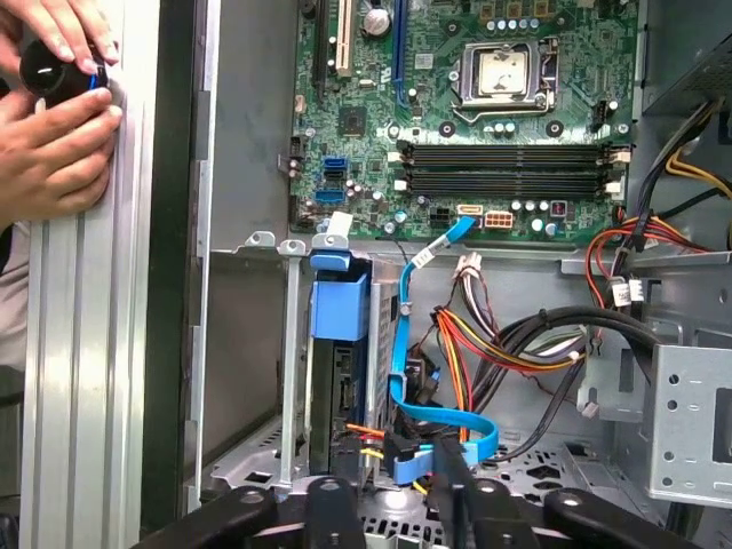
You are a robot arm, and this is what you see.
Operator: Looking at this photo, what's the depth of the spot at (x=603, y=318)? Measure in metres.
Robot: 0.254 metres
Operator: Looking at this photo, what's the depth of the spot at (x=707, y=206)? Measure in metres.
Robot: 0.312 metres
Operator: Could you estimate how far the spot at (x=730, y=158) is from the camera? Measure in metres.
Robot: 0.308 metres
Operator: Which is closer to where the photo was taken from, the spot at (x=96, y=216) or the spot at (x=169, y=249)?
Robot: the spot at (x=169, y=249)
